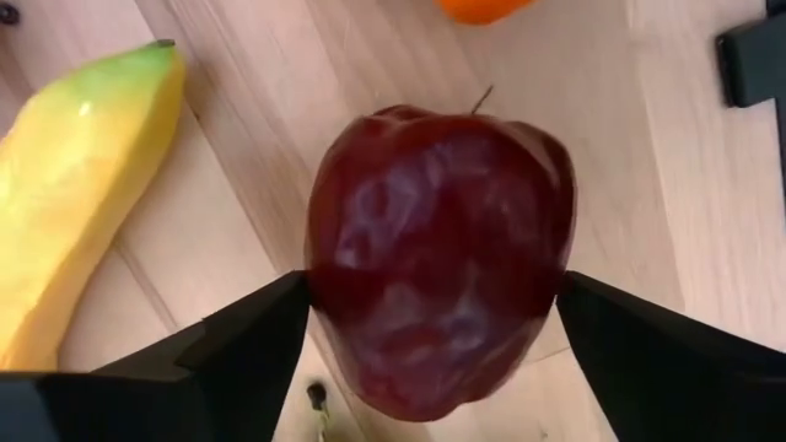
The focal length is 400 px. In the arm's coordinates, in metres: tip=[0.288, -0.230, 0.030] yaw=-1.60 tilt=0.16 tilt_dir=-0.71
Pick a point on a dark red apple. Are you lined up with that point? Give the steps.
Dark red apple: pixel (440, 252)
Where the gripper would land: (433, 293)
Error right in the image ≈ -0.004 m
Error up in the image ≈ 0.019 m
Image right, in the arm's axes = (cos(yaw), sin(yaw)) = (cos(-1.60), sin(-1.60)) = (-0.029, -1.000)
Image up, in the arm's axes = (-sin(yaw), cos(yaw)) = (1.000, -0.029)
Move = error right · image right + error up · image up = -0.004 · (-0.029, -1.000) + 0.019 · (1.000, -0.029) = (0.019, 0.003) m
Target = tip + move = (0.288, -0.230) + (0.019, 0.003) = (0.307, -0.227) m
Distance to move = √(0.019² + 0.003²) = 0.019 m
Lined up (within 0.02 m)? 0.019 < 0.02, so yes
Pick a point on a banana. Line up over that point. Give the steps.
Banana: pixel (73, 195)
Where the gripper would land: (433, 293)
Error right in the image ≈ -0.093 m
Error up in the image ≈ 0.028 m
Image right, in the arm's axes = (cos(yaw), sin(yaw)) = (cos(-1.60), sin(-1.60)) = (-0.029, -1.000)
Image up, in the arm's axes = (-sin(yaw), cos(yaw)) = (1.000, -0.029)
Move = error right · image right + error up · image up = -0.093 · (-0.029, -1.000) + 0.028 · (1.000, -0.029) = (0.031, 0.092) m
Target = tip + move = (0.288, -0.230) + (0.031, 0.092) = (0.319, -0.138) m
Distance to move = √(0.031² + 0.092²) = 0.097 m
Already lined up (within 0.02 m)? 0.097 ≥ 0.02, so no
